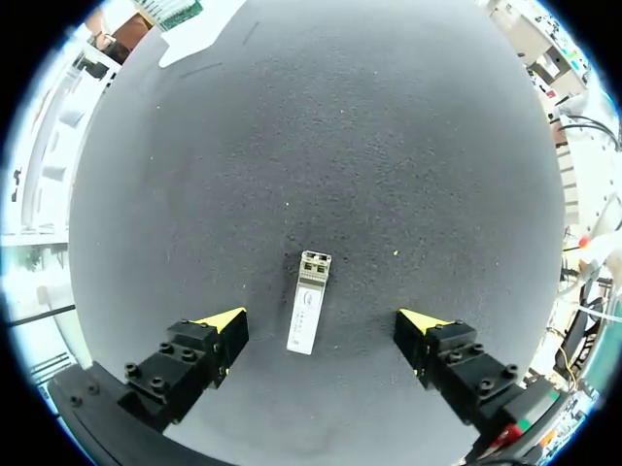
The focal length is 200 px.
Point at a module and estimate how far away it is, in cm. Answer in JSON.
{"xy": [307, 301], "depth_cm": 9.5}
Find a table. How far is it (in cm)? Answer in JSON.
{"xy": [390, 146], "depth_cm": 10.0}
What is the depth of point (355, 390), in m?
0.100
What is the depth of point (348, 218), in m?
0.101
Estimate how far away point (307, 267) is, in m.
0.095
